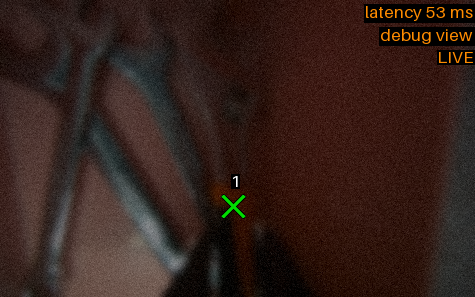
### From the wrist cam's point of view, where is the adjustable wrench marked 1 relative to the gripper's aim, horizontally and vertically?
left: 1 mm, up: 30 mm

